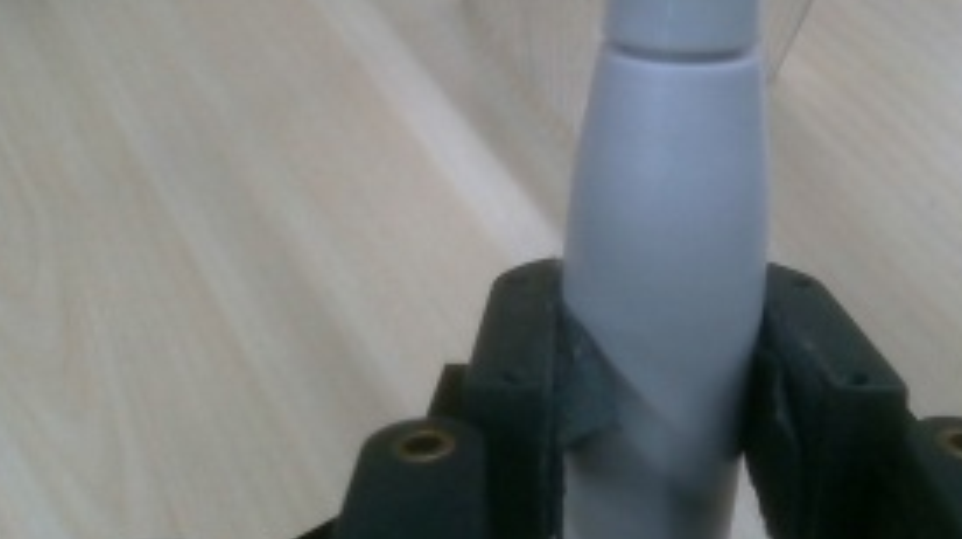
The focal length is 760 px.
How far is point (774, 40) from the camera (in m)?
0.251
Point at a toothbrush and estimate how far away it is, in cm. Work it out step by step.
Pixel: (666, 225)
Edges: (564, 268), (764, 270)
Size in the image = sqrt((764 - 564)**2 + (270 - 268)**2) = 200 px
Real size ~ 2.3 cm
Depth = focal length * real size / size in the image = 760 * 2.3 / 200 = 8.7 cm
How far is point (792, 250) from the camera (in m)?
0.249
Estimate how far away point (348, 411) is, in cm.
22.0
